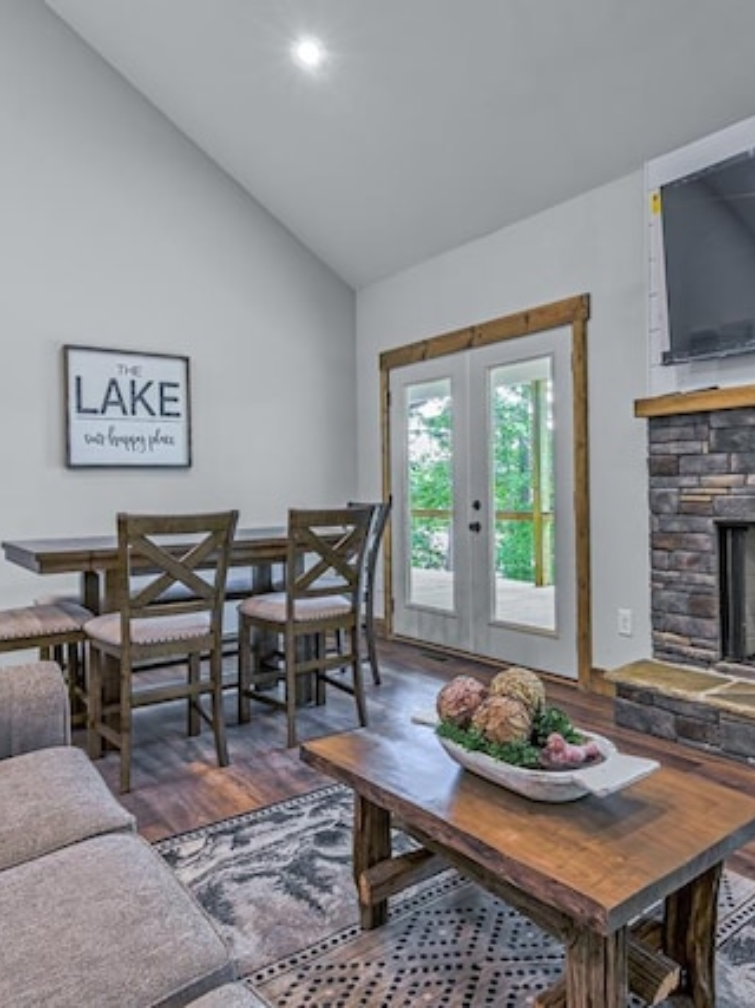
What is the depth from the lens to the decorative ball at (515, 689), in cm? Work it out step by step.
Edge pixels: (491, 679), (546, 704)
True size parallel to the image plane ≈ 13.4 cm
Size in pixels = √((546 − 491)² + (704 − 679)²) = 60 px
Focal length ≈ 750 px
Depth = focal length × true size ÷ size in pixels = 750 × 13.4 ÷ 60 = 167.5 cm
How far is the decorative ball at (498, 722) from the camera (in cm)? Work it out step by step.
Edge pixels: (471, 718), (532, 718)
True size parallel to the image plane ≈ 12.8 cm
Size in pixels = 532 − 471 = 61 px
Depth = focal length × true size ÷ size in pixels = 750 × 12.8 ÷ 61 = 157.4 cm
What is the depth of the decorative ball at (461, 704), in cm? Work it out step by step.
Edge pixels: (473, 677), (444, 723)
True size parallel to the image plane ≈ 12.2 cm
Size in pixels = √((473 − 444)² + (723 − 677)²) = 54 px
Depth = focal length × true size ÷ size in pixels = 750 × 12.2 ÷ 54 = 169.4 cm
